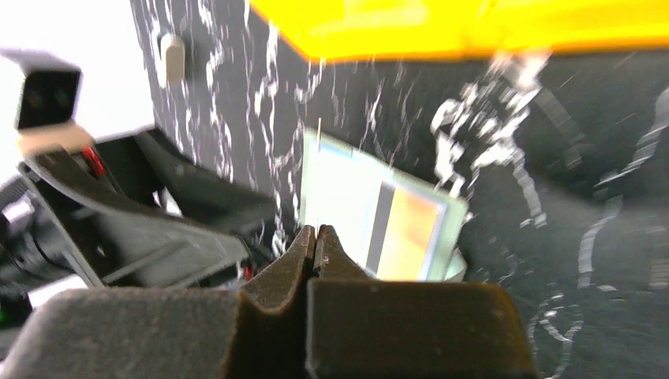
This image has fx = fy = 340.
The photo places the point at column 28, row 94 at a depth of 19 centimeters.
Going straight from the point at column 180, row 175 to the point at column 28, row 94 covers 9 centimeters.
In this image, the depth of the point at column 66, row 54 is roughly 52 centimeters.
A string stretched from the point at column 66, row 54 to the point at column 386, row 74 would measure 55 centimeters.
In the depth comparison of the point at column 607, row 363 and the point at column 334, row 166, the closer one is the point at column 607, row 363.
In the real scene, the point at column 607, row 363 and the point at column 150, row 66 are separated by 66 centimeters, point to point.
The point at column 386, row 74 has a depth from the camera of 24 centimeters.
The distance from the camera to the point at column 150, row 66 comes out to 56 centimeters.
